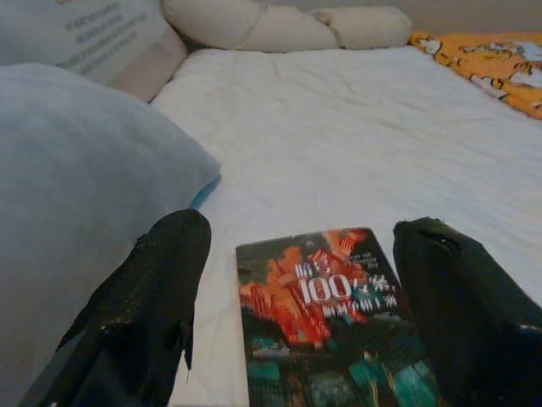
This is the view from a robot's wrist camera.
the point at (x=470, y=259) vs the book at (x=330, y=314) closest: The point at (x=470, y=259).
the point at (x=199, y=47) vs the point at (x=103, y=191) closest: The point at (x=103, y=191).
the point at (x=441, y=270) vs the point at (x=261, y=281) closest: The point at (x=441, y=270).
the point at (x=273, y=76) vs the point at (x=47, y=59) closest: The point at (x=47, y=59).
